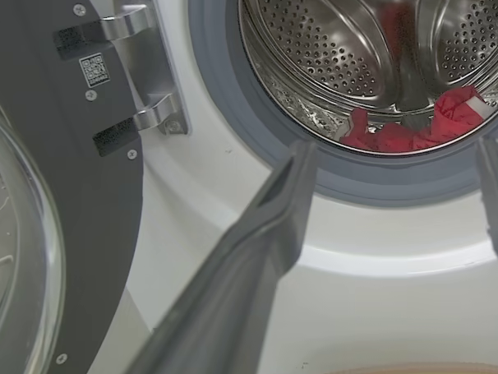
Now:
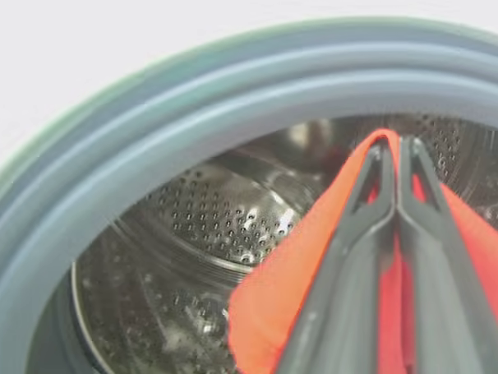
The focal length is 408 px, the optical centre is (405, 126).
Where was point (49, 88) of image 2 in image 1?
out of view
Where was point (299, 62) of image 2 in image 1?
out of view
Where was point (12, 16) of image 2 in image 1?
out of view
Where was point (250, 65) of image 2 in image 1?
out of view
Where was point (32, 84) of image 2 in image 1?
out of view
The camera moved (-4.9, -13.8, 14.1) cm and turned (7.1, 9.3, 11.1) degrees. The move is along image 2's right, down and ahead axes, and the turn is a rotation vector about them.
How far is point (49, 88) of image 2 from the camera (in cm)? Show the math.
Match in image 1: out of view, so can't triangulate
Estimated depth ≈ 12.3 cm
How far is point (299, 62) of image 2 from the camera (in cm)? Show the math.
Match in image 1: out of view, so can't triangulate
Estimated depth ≈ 13.6 cm
